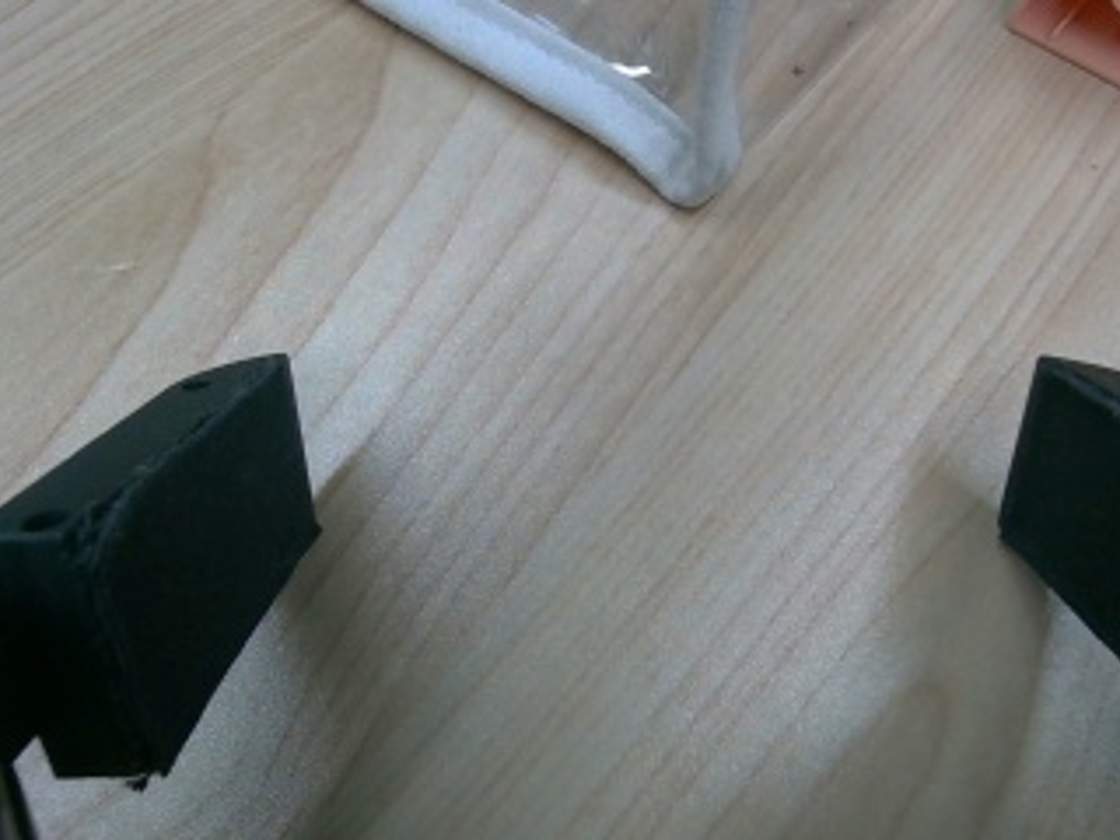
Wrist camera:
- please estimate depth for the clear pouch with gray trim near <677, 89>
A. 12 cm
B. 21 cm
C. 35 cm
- A
